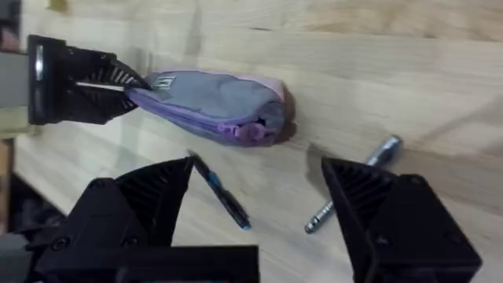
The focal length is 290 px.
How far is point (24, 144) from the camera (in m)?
0.811
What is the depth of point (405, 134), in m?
0.274
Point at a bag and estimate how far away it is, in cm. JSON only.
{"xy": [225, 106], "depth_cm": 29.6}
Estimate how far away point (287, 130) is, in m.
0.344
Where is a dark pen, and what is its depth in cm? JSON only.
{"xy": [231, 204], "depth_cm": 38.8}
